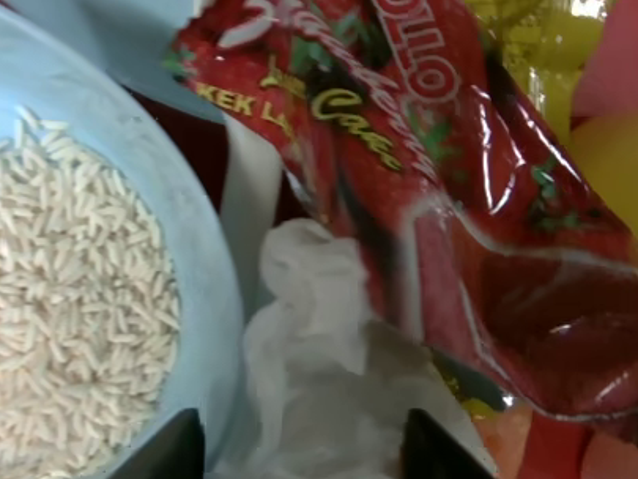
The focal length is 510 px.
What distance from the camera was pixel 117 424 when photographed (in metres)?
0.119

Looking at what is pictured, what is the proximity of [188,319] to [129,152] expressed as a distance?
0.134 feet

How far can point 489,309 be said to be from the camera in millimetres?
77

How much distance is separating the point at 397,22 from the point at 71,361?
3.91 inches

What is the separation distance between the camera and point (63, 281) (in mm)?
117

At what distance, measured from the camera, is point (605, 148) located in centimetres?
14.0

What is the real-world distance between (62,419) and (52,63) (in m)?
0.078

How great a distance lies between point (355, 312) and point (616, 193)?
8.3 centimetres

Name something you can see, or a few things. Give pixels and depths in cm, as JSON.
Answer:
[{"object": "red wrapper", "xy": [465, 191], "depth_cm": 7.6}, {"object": "yellow wrapper", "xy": [560, 18], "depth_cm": 10.4}, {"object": "crumpled white tissue", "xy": [323, 347], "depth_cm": 8.5}]

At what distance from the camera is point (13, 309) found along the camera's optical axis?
11.2 cm

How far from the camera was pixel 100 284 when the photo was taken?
4.67 inches

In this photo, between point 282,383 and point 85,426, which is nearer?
point 282,383

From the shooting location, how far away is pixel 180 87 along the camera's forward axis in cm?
12.1

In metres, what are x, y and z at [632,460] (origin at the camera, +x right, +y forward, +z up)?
(0.106, 0.171, -0.075)

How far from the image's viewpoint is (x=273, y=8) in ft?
0.249

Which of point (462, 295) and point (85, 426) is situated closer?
point (462, 295)

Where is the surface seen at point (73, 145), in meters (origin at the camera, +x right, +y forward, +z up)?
(-0.056, 0.115, 0.021)

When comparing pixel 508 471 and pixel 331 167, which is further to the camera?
pixel 508 471
